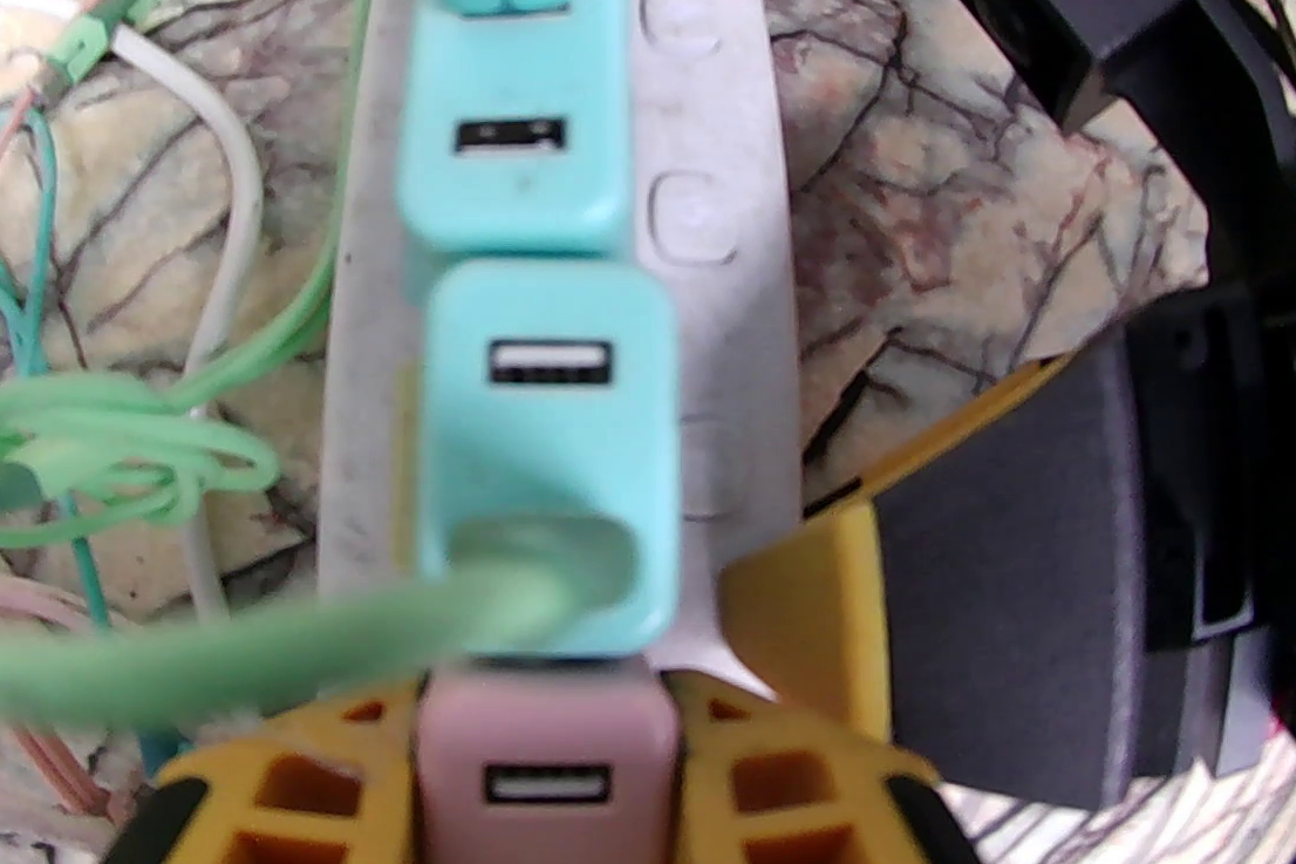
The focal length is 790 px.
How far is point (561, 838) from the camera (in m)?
0.060
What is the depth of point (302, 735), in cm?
7.0
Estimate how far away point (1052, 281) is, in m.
0.167
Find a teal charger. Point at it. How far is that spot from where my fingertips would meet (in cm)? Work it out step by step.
Where the fingertips would meet: at (506, 683), depth ≈ 9.2 cm
Teal charger: at (551, 362), depth ≈ 7.9 cm
Forward = object depth - fingertip depth = 7.9 - 9.2 = -1.3 cm
Right of the fingertips ≈ 0.6 cm
Down from the fingertips ≈ -4.2 cm
Total distance = √(forward² + right² + down²) = √((-1.3)² + 0.6² + (-4.2)²) = 4.4 cm
